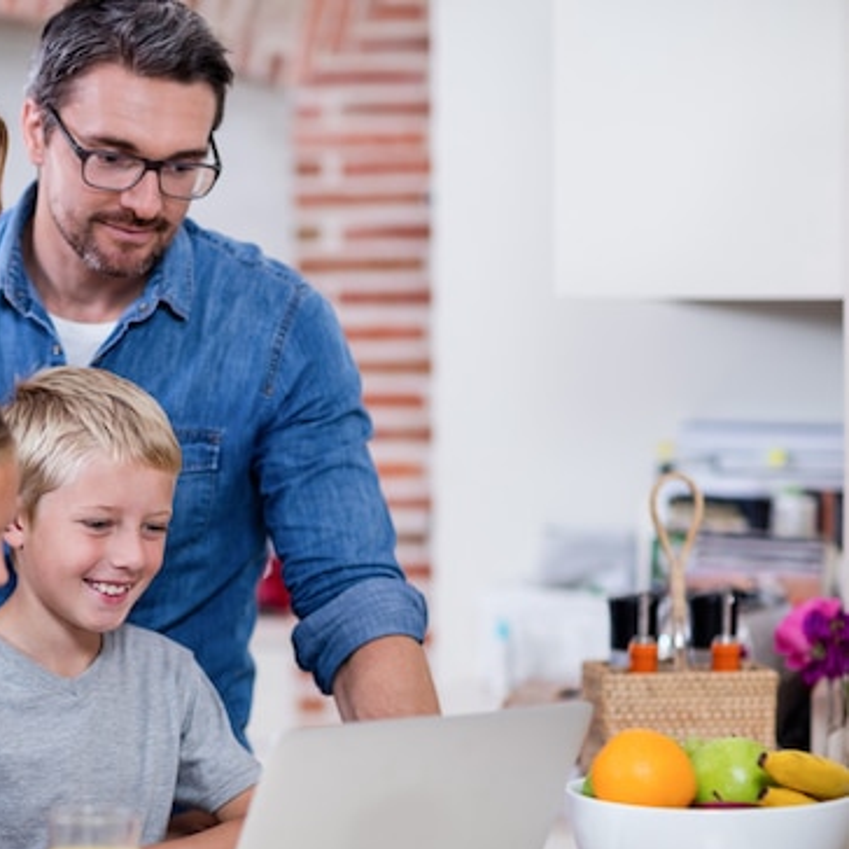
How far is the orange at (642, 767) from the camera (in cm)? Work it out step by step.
Opposite edges: (589, 772), (695, 773)
Actual size ≈ 9.3 cm
Apparent size = √((695 - 589)² + (773 - 772)²) = 106 px
Focal length ≈ 3750 px
Depth = focal length · actual size / apparent size = 3750 · 9.3 / 106 = 329.0 cm
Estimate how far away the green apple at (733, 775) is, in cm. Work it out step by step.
Opposite edges: (694, 774), (765, 775)
Actual size ≈ 6.3 cm
Apparent size = √((765 - 694)² + (775 - 774)²) = 71 px
Depth = focal length · actual size / apparent size = 3750 · 6.3 / 71 = 332.7 cm
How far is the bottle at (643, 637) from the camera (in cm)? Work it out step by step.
Opposite edges: (643, 592), (643, 673)
Actual size ≈ 8.8 cm
Apparent size = 673 - 592 = 81 px
Depth = focal length · actual size / apparent size = 3750 · 8.8 / 81 = 407.4 cm
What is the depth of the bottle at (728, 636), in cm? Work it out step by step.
Opposite edges: (727, 591), (726, 672)
Actual size ≈ 8.8 cm
Apparent size = √((727 - 726)² + (672 - 591)²) = 81 px
Depth = focal length · actual size / apparent size = 3750 · 8.8 / 81 = 407.4 cm
